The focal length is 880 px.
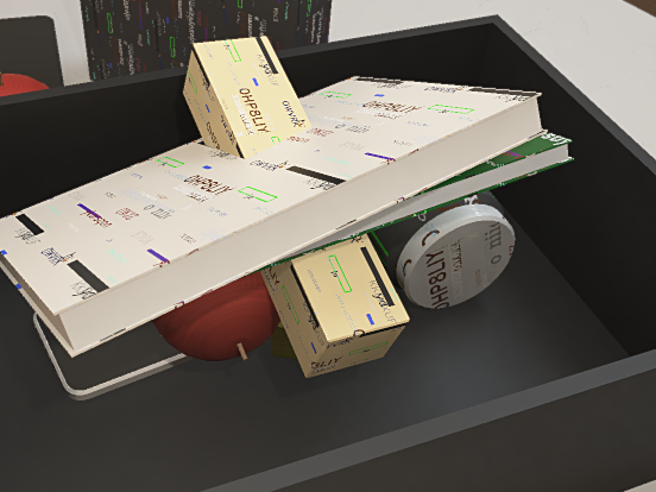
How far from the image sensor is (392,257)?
0.54 meters

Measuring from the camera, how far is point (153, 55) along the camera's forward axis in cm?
68.7

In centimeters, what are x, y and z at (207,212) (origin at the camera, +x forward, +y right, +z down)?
(38.5, -5.3, -1.5)

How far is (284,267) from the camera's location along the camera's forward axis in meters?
0.43

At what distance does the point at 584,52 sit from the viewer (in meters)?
0.84

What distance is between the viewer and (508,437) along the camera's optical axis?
388mm

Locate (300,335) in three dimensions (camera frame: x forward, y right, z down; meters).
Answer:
(0.427, -0.014, 0.044)

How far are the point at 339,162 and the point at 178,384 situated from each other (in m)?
0.19

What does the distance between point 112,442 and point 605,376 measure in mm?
263

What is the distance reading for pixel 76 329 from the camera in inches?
12.98

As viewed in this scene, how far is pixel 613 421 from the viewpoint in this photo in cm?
42.1

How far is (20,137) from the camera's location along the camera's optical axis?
20.68 inches

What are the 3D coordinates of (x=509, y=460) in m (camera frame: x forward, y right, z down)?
(0.405, 0.083, 0.098)

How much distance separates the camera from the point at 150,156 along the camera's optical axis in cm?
57.4
